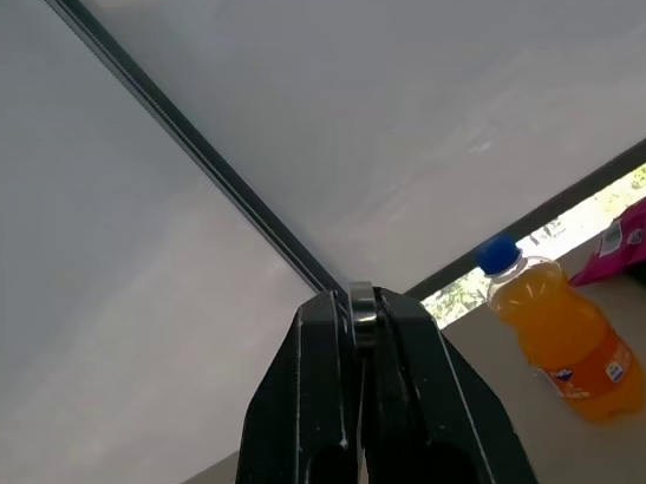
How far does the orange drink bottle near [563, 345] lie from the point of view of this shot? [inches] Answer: 12.3in or so.
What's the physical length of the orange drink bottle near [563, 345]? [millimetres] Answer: 156mm.
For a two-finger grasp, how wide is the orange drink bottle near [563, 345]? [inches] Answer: Probably around 2.3in.
